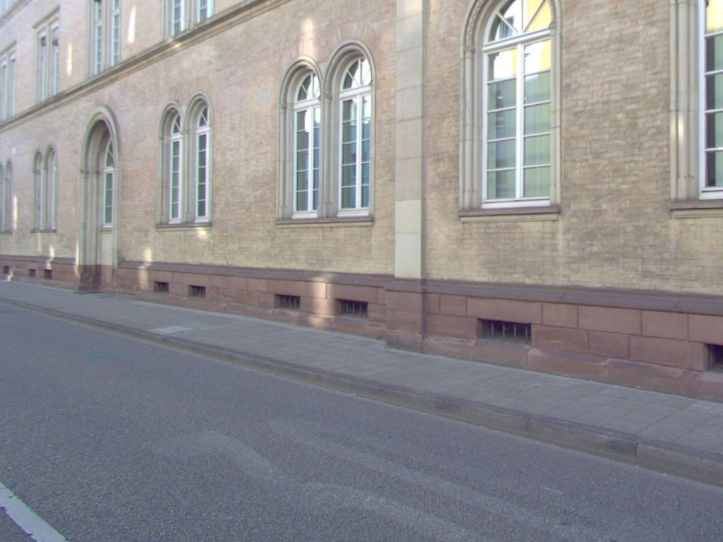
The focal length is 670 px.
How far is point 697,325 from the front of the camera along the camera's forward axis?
5.86 metres

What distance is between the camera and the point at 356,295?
34.1 feet

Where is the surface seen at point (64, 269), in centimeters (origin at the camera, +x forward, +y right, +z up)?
(2183, -889, 12)

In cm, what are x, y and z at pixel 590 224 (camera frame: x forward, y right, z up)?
(680, 243, 47)

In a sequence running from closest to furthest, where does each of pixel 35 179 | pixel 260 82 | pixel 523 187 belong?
1. pixel 523 187
2. pixel 260 82
3. pixel 35 179

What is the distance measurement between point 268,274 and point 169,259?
170 inches

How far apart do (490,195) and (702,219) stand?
2.92 meters

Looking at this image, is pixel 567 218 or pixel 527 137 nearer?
pixel 567 218

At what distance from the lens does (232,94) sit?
13.6 meters

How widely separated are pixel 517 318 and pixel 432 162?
2398 millimetres

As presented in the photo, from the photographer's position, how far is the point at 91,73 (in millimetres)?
20578

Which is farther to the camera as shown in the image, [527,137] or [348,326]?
[348,326]

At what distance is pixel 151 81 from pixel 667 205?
13913 millimetres

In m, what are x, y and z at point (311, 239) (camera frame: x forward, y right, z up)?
(11.50, -0.81, 0.53)

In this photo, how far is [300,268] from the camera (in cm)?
1174

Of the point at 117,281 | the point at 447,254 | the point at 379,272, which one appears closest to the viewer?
the point at 447,254

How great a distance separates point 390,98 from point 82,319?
8077 millimetres

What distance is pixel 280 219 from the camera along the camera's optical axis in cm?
1225

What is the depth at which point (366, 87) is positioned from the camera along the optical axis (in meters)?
10.6

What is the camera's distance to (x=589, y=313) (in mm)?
6745

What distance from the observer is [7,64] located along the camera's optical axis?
2791cm

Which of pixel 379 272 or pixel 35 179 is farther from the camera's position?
pixel 35 179

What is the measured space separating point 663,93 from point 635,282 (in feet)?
6.07
